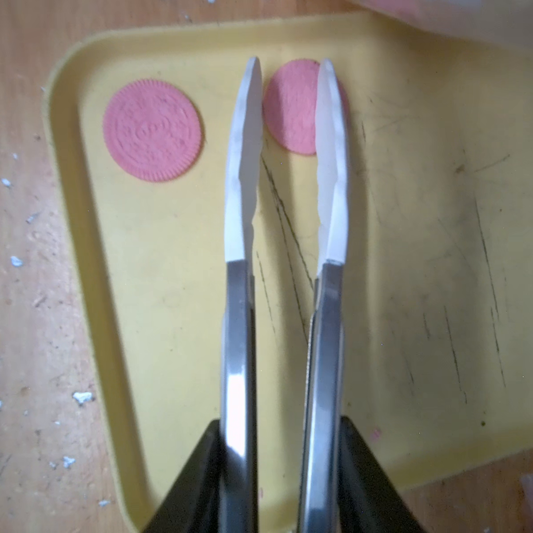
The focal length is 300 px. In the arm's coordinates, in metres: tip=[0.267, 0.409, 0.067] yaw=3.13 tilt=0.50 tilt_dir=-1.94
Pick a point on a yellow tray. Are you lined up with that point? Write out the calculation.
Yellow tray: at (505, 313)
Going straight down, the gripper lands at: (274, 434)
Offset right in the picture ~ 0.145 m
Offset up in the picture ~ 0.024 m
Picture right, in the arm's axes = (cos(yaw), sin(yaw)) = (cos(3.13), sin(3.13)) = (-1.000, 0.012)
Picture up, in the arm's axes = (-sin(yaw), cos(yaw)) = (-0.012, -1.000)
Move = offset right * picture right + offset up * picture up = 0.145 * (-1.000, 0.012) + 0.024 * (-0.012, -1.000) = (-0.145, -0.022) m
Goal = tip + move = (0.267, 0.409) + (-0.145, -0.022) = (0.122, 0.387) m
Length of the move = sqrt((-0.145)**2 + (-0.022)**2) = 0.147 m
Lined up (within 0.02 m)? 0.147 >= 0.02, so no
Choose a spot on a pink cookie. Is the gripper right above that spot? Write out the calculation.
Pink cookie: at (153, 128)
Going straight down, the gripper lands at: (274, 434)
Offset right in the picture ~ -0.047 m
Offset up in the picture ~ 0.108 m
Picture right, in the arm's axes = (cos(yaw), sin(yaw)) = (cos(3.13), sin(3.13)) = (-1.000, 0.012)
Picture up, in the arm's axes = (-sin(yaw), cos(yaw)) = (-0.012, -1.000)
Move = offset right * picture right + offset up * picture up = -0.047 * (-1.000, 0.012) + 0.108 * (-0.012, -1.000) = (0.046, -0.109) m
Goal = tip + move = (0.267, 0.409) + (0.046, -0.109) = (0.313, 0.300) m
Length of the move = sqrt(0.046**2 + (-0.109)**2) = 0.118 m
Lined up (within 0.02 m)? 0.118 >= 0.02, so no
